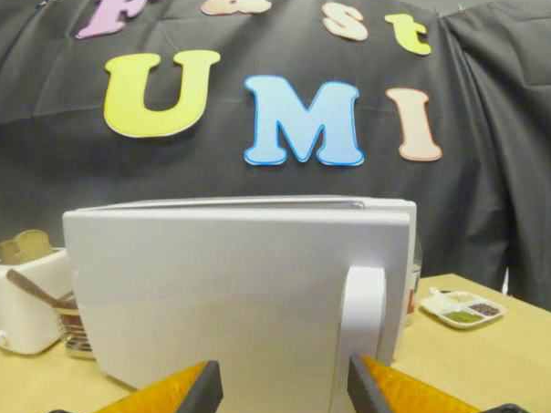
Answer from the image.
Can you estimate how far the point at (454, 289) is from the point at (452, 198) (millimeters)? 404 millimeters
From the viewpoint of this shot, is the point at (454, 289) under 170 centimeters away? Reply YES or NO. YES
